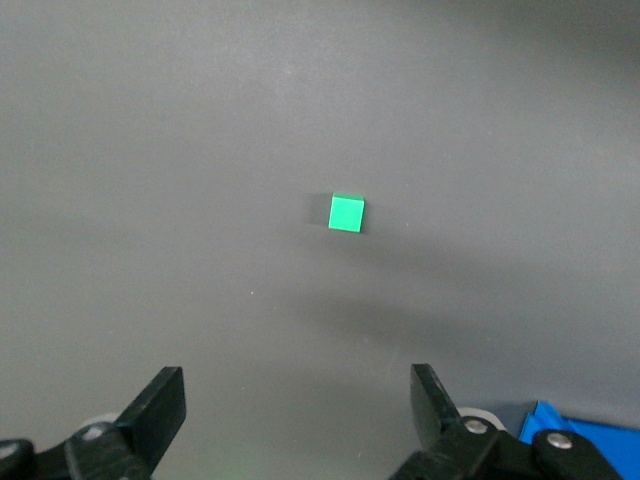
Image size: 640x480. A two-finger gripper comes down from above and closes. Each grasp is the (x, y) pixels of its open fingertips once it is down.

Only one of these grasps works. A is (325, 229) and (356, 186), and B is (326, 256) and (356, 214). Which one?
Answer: A

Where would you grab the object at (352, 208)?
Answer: [[322, 209], [370, 213]]

